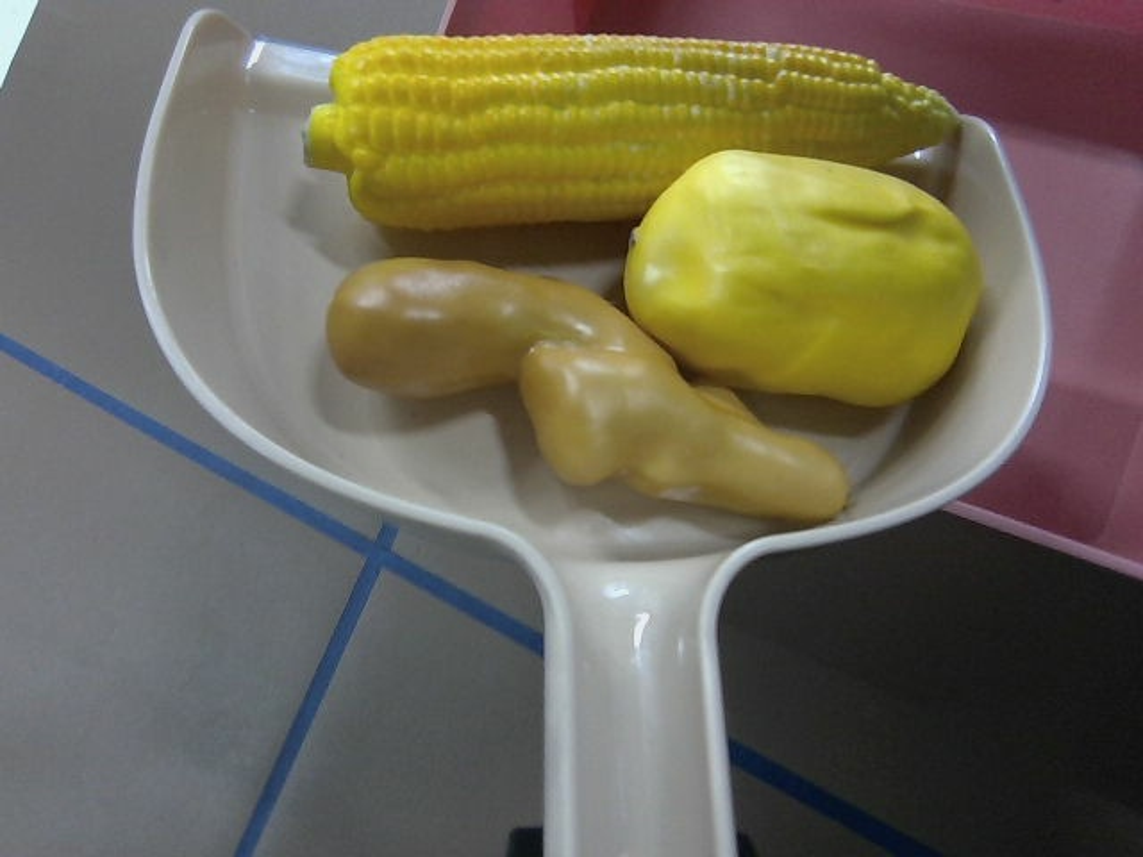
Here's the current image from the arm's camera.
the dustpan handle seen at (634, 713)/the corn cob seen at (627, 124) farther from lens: the corn cob
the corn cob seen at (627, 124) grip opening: 4.6 cm
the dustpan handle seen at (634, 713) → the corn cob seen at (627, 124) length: 14.7 cm
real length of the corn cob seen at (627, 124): 17.7 cm
